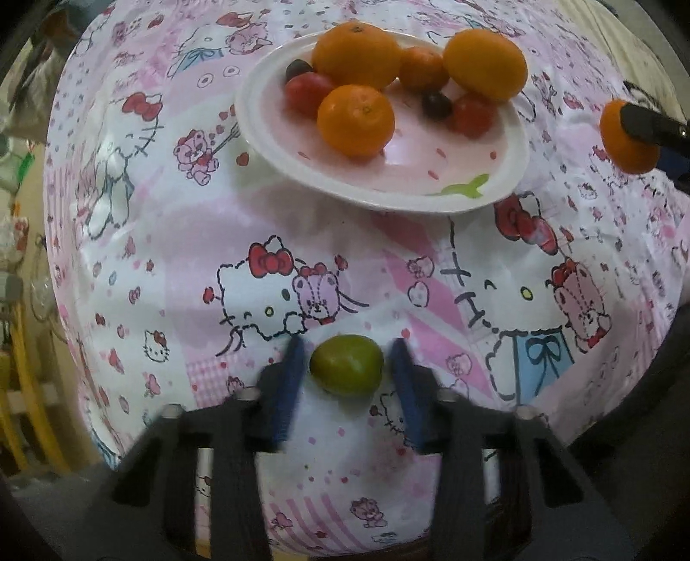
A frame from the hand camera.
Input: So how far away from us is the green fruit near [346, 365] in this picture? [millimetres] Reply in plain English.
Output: The camera sees the green fruit near [346, 365] at a depth of 105 millimeters.
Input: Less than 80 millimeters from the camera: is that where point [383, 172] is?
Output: Nope
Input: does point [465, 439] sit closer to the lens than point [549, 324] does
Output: Yep
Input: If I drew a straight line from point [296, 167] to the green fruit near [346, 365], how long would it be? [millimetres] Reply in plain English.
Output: Measured point to point, point [296, 167] and the green fruit near [346, 365] are 94 millimeters apart.
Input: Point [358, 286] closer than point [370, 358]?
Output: Nope
